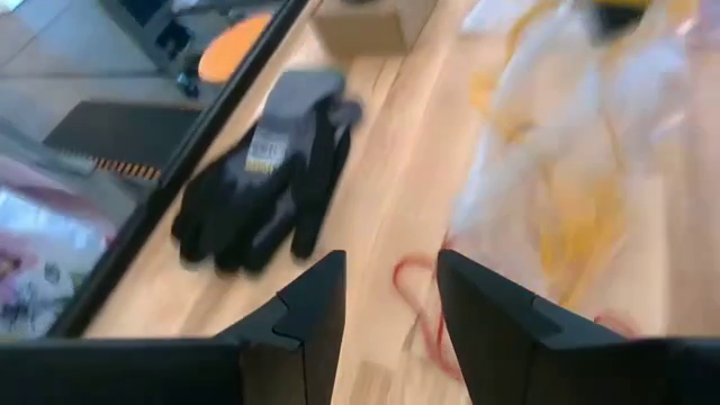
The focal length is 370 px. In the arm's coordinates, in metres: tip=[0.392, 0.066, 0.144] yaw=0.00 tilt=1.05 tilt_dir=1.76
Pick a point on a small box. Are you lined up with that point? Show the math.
Small box: at (374, 27)
Going straight down, the gripper lands at: (453, 375)
Gap right in the picture: about -0.022 m
Gap up in the picture: about 0.314 m
Picture right, in the arm's axes = (cos(yaw), sin(yaw)) = (cos(0.00), sin(0.00)) = (1.000, 0.000)
Picture up, in the arm's axes = (-sin(yaw), cos(yaw)) = (0.000, 1.000)
Move = gap right * picture right + gap up * picture up = -0.022 * (1.000, 0.000) + 0.314 * (0.000, 1.000) = (-0.022, 0.314) m
New position = tip + move = (0.392, 0.066) + (-0.022, 0.314) = (0.370, 0.380) m
Length of the move = sqrt((-0.022)^2 + 0.314^2) = 0.315 m
Lined up (within 0.02 m)? 0.315 >= 0.02, so no
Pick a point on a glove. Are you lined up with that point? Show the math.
Glove: at (259, 195)
Going straight down, the gripper lands at: (453, 375)
Gap right in the picture: about -0.137 m
Gap up in the picture: about 0.147 m
Picture right, in the arm's axes = (cos(yaw), sin(yaw)) = (cos(0.00), sin(0.00)) = (1.000, 0.000)
Picture up, in the arm's axes = (-sin(yaw), cos(yaw)) = (0.000, 1.000)
Move = gap right * picture right + gap up * picture up = -0.137 * (1.000, 0.000) + 0.147 * (0.000, 1.000) = (-0.137, 0.147) m
New position = tip + move = (0.392, 0.066) + (-0.137, 0.147) = (0.255, 0.213) m
Length of the move = sqrt((-0.137)^2 + 0.147^2) = 0.201 m
Lined up (within 0.02 m)? 0.201 >= 0.02, so no
